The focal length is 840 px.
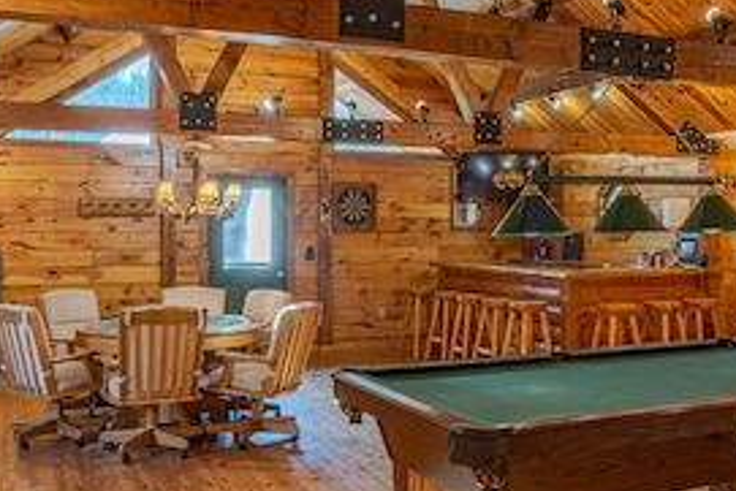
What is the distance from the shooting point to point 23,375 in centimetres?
581

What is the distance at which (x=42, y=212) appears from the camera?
942cm

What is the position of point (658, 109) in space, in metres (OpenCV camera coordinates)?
(3.18, -1.48, 8.99)

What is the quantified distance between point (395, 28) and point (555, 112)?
726 cm

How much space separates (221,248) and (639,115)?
16.7 ft

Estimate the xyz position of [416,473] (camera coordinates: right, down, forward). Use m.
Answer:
(0.22, 1.01, 3.74)

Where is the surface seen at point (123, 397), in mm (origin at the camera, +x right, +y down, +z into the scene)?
(-1582, 987, 5563)

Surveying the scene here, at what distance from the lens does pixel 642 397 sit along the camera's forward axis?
3565mm

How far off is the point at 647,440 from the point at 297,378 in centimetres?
342

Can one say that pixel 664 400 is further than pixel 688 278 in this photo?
No

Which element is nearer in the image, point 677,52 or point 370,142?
point 677,52

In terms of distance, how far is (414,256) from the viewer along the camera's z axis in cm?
1089

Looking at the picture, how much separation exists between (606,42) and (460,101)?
164 inches

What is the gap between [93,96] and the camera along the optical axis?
9.78 m

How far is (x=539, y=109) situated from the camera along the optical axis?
1070 centimetres

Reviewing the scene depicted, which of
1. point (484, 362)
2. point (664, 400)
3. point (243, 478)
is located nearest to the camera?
point (664, 400)

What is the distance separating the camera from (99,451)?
19.1 ft

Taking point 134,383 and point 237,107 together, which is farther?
point 237,107

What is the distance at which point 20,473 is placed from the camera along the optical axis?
17.5ft

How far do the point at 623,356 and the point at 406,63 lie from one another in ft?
22.0

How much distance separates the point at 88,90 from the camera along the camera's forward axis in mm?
9727

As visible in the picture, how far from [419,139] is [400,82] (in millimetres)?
2714

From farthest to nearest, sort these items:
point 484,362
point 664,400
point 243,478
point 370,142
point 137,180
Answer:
point 137,180 > point 370,142 > point 243,478 > point 484,362 > point 664,400
